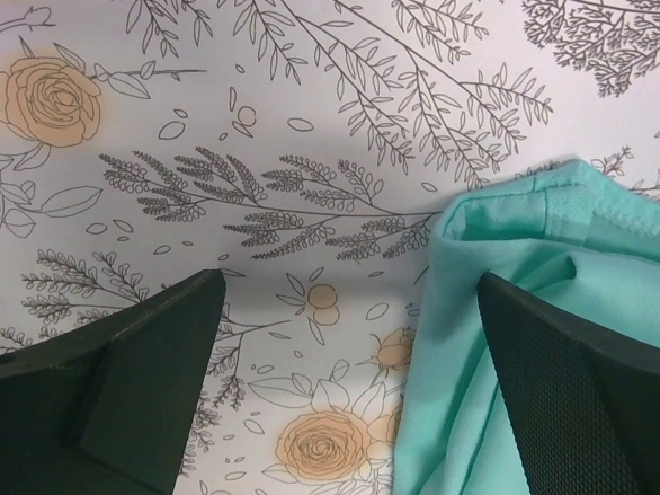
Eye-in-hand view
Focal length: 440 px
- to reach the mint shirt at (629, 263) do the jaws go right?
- yes
